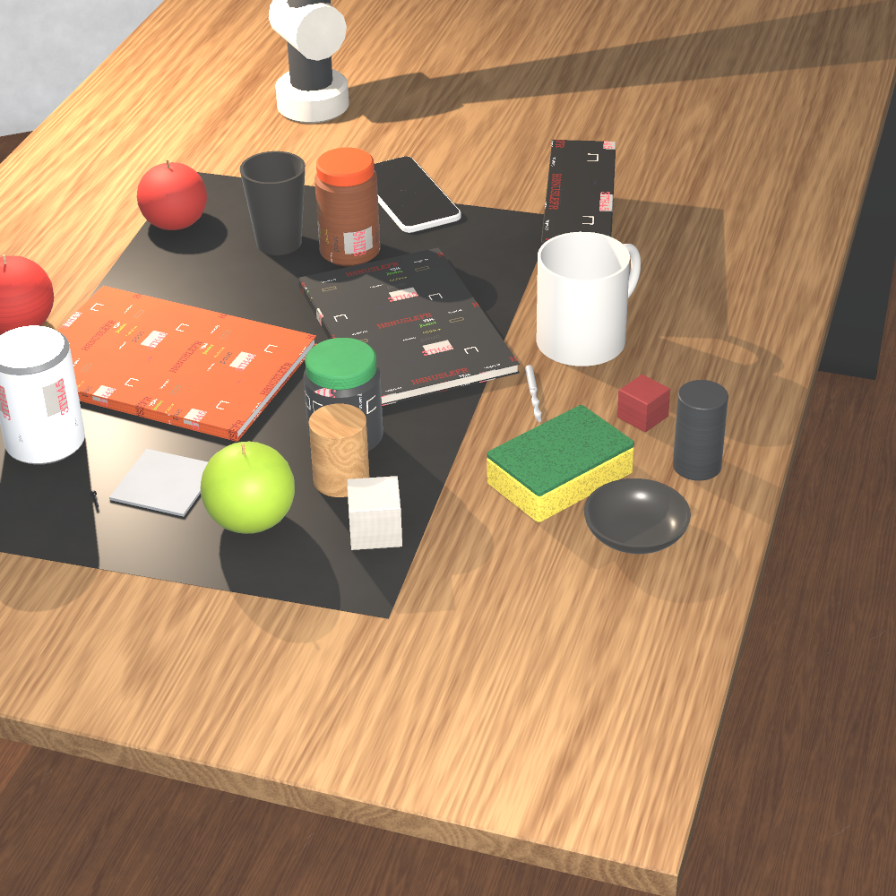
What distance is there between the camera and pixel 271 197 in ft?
6.306

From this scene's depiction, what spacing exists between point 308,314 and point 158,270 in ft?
0.614

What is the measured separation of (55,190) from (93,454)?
497 millimetres

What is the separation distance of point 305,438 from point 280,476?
144mm

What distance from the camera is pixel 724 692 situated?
1461 mm

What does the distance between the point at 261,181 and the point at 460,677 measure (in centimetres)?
71.4

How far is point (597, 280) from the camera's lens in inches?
68.83

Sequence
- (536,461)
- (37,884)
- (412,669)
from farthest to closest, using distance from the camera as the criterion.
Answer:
(37,884) → (536,461) → (412,669)

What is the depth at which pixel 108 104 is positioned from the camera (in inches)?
88.66

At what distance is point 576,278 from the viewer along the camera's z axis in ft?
6.060

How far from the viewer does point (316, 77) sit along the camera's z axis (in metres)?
2.186

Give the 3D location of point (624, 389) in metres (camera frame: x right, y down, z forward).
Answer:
(0.164, -0.055, 1.720)

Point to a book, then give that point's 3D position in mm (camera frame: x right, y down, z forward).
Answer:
(411, 323), at (-36, -124, 1850)

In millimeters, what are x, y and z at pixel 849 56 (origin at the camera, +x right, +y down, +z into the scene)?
(505, -493, 2319)

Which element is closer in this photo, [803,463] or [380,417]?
[380,417]

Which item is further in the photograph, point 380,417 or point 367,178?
point 367,178

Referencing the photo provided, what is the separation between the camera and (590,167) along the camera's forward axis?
6.468ft

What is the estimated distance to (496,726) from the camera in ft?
4.713

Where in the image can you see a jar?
(345, 381)
